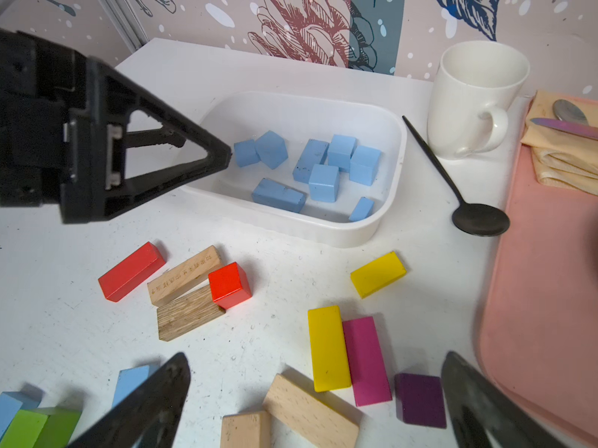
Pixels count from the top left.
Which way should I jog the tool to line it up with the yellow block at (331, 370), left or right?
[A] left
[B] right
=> [B] right
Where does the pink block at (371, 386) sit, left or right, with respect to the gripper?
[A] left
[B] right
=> [B] right
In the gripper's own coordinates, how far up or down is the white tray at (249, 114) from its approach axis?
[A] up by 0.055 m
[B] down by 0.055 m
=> [A] up by 0.055 m
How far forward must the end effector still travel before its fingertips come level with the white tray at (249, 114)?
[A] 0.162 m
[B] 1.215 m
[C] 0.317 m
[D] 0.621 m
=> [C] 0.317 m
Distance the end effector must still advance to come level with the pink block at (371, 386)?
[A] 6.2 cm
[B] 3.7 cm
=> [A] 6.2 cm
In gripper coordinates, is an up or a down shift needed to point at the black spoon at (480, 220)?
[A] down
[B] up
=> [A] down
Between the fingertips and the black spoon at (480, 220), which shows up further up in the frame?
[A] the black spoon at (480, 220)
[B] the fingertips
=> [A] the black spoon at (480, 220)
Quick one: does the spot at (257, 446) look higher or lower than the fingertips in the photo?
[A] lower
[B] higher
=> [A] lower
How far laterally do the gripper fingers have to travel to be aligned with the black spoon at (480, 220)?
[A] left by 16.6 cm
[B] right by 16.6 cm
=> [B] right by 16.6 cm
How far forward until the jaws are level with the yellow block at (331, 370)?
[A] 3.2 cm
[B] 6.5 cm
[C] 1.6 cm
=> [B] 6.5 cm
